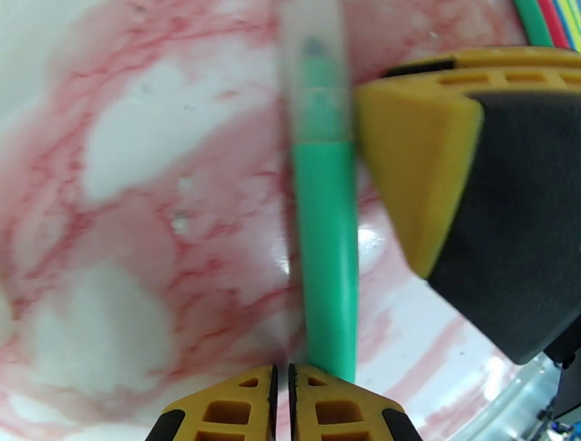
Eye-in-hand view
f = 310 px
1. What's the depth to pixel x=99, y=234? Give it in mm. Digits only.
66
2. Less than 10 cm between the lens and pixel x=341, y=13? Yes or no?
Yes
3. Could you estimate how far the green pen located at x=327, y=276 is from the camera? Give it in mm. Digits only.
76
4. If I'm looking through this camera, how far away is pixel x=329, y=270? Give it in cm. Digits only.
7.6
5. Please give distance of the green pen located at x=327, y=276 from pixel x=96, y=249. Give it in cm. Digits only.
5.9
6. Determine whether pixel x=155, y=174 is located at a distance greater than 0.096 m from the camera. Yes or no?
No
